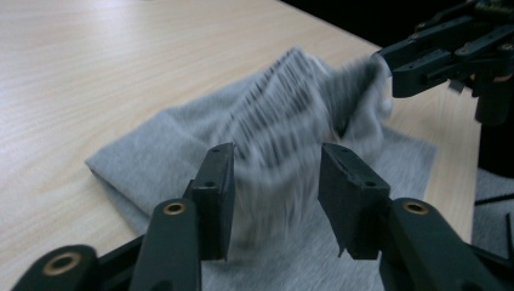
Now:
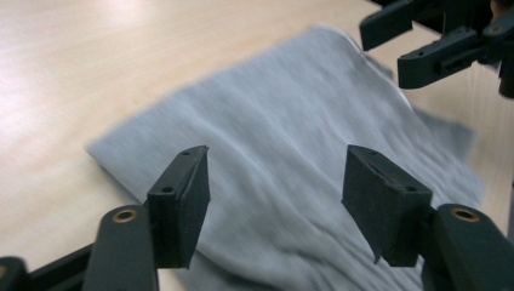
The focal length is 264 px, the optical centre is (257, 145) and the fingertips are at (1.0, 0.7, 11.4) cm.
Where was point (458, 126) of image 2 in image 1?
[424, 142]
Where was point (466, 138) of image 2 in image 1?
[431, 152]
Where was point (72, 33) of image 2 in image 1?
[70, 65]
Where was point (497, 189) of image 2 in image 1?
[463, 198]
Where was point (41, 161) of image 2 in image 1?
[45, 182]
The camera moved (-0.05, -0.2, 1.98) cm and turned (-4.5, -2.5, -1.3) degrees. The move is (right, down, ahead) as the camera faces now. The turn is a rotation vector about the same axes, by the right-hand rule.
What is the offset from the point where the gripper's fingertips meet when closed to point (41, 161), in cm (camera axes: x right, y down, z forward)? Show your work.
Same point in image 1: (45, 182)
Lens distortion: small
Without the rotation = (45, 182) rotated by (4.5, 2.5, 1.3) degrees = (64, 156)
Parallax in x = 64 − 41 = 23 px
Pixels from centre = 64 − 257 = -193 px
Depth = (focal length × move right − pixels from centre × move ahead) / parallax = (264 × (-0.05) − (-193) × 1.98) / 23 = (-13.2 − (-382.14)) / 23 = 368.94 / 23 = 16.0 cm
Right of the camera = (x − centre x) × depth / focal length = (41 − 257) × 16.0 / 264 = -13.1 cm
Down from the camera = (y − centre y) × depth / focal length = (161 − 145) × 16.0 / 264 = 1.0 cm
From the fingertips = (right, down, depth) − fingertips = (-13.1, 1.0, 16.0) − (1.0, 0.7, 11.4) = (-14.1, 0.3, 4.6) cm
Between the fingers? no
